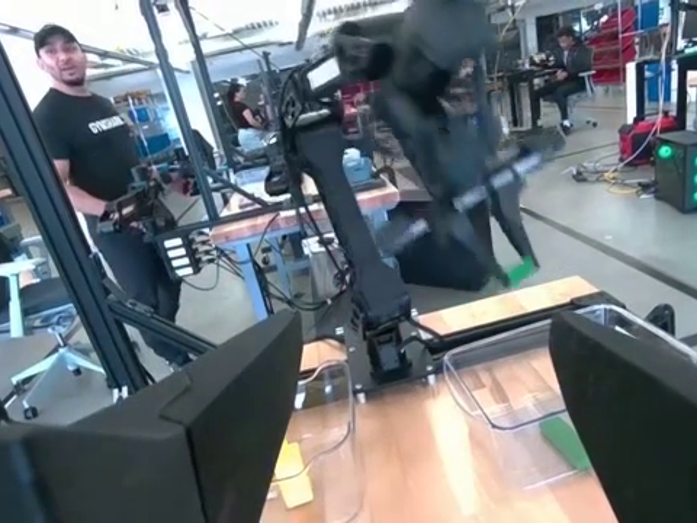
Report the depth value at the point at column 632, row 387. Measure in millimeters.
73

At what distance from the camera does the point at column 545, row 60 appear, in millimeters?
4848

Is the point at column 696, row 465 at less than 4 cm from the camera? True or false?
False

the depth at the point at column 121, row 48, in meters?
4.003

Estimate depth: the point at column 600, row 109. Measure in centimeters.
534.3

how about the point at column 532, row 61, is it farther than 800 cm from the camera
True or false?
False

